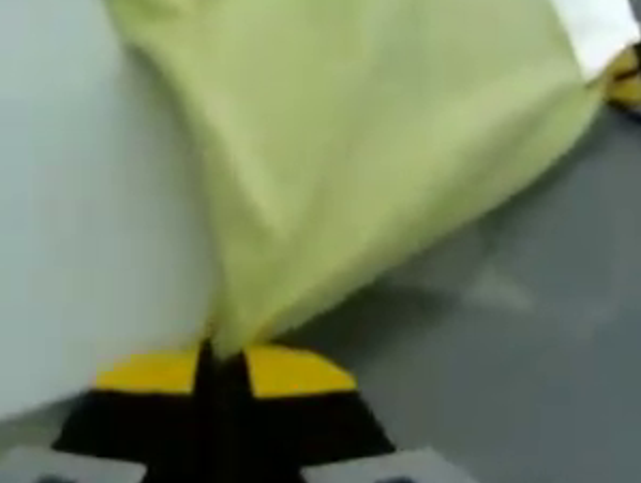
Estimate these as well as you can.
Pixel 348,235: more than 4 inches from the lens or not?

yep

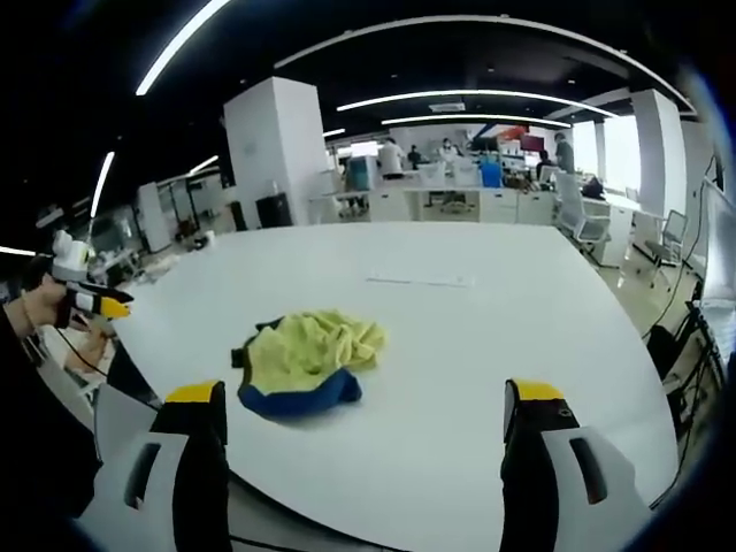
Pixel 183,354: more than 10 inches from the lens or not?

yep

